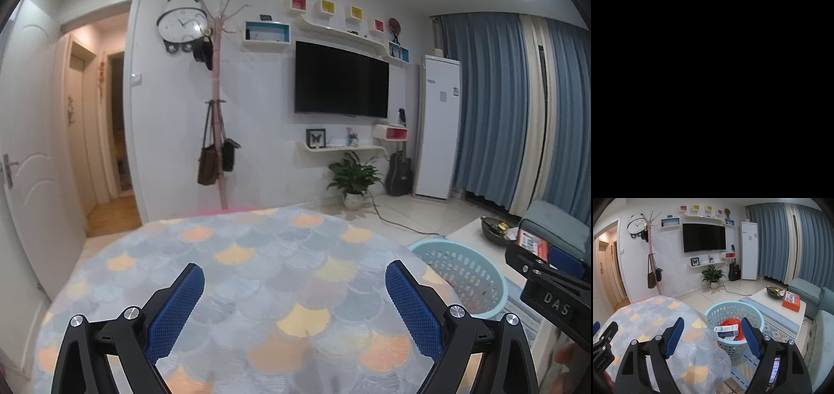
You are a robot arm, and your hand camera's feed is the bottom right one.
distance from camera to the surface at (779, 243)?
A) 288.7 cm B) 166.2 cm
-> B
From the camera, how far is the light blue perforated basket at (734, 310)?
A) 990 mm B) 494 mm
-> B
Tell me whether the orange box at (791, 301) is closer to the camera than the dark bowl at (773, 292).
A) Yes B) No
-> A
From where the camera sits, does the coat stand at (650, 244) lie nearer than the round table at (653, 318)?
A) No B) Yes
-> A
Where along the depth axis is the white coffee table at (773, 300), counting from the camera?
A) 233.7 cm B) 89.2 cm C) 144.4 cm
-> B
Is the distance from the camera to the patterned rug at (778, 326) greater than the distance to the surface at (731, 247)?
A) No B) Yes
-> A
